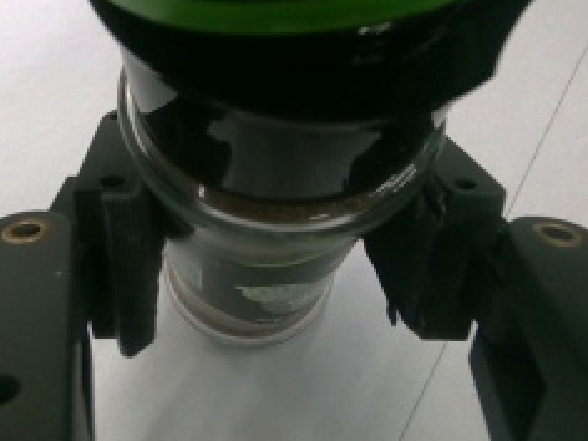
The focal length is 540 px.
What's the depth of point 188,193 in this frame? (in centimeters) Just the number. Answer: 5.9
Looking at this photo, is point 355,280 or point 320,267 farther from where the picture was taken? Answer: point 355,280
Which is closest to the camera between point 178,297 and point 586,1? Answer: point 178,297
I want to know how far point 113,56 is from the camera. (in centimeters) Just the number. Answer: 16.2
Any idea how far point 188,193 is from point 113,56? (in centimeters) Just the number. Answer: 12.2
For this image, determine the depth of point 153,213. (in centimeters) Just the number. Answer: 6.8
